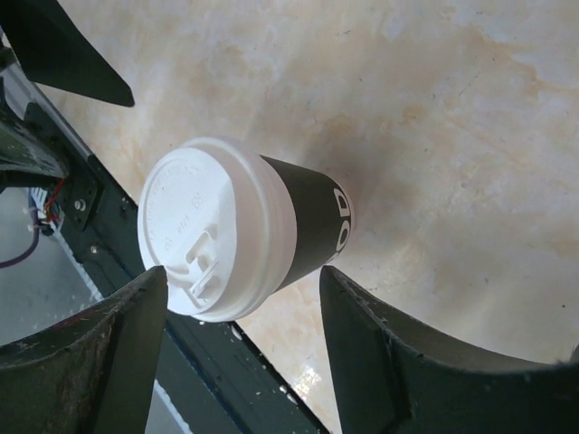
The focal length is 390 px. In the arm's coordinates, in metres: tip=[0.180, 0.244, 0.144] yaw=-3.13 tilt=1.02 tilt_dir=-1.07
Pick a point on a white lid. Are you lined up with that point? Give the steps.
White lid: at (215, 216)
Where the gripper would land if lowered straight down: (268, 268)
Gap right in the image ≈ -0.022 m
Gap up in the image ≈ 0.021 m
Image right, in the arm's axes = (cos(yaw), sin(yaw)) = (cos(-3.13), sin(-3.13)) = (-1.000, -0.012)
Image up, in the arm's axes = (-sin(yaw), cos(yaw)) = (0.012, -1.000)
Move = gap right * image right + gap up * image up = -0.022 * (-1.000, -0.012) + 0.021 * (0.012, -1.000) = (0.022, -0.021) m
New position = tip + move = (0.180, 0.244) + (0.022, -0.021) = (0.202, 0.223) m
Distance to move = sqrt(0.022^2 + (-0.021)^2) = 0.030 m
Lined up (within 0.02 m)? 0.030 >= 0.02, so no
